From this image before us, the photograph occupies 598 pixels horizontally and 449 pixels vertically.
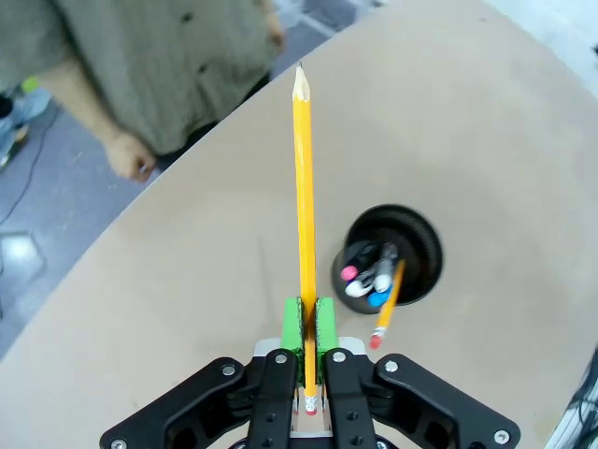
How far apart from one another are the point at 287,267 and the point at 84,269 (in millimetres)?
240

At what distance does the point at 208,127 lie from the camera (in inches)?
23.22

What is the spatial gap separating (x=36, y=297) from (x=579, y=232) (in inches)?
72.11

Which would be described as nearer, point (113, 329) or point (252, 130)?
point (113, 329)

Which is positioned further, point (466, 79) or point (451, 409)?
point (466, 79)

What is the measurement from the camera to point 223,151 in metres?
0.387

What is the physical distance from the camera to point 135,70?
429 millimetres

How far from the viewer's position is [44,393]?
0.966 ft

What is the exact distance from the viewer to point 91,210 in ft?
4.338

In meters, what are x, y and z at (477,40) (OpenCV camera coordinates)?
(0.309, -0.321, 0.461)

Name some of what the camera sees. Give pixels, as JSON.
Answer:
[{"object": "yellow pencil", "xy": [304, 224]}, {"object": "holder", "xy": [391, 253]}]

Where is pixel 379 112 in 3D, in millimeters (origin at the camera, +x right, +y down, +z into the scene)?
(104, -146, 406)

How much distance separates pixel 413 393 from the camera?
0.086 metres

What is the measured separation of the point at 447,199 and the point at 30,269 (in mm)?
1692

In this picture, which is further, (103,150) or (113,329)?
(103,150)

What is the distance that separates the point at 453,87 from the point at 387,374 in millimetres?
456

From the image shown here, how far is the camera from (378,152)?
389 millimetres

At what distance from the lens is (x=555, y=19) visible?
93.6 centimetres
